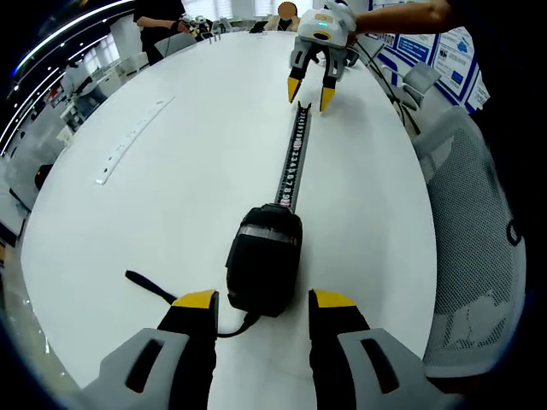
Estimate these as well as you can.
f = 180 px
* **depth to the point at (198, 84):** 0.407 m
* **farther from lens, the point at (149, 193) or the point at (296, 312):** The point at (149, 193)
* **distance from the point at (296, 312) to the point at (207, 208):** 0.161 m
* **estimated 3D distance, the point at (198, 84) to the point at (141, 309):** 0.552 m
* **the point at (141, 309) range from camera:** 0.158 m
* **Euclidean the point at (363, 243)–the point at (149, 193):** 0.306 m
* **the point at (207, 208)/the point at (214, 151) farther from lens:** The point at (214, 151)
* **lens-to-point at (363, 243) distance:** 0.198 m
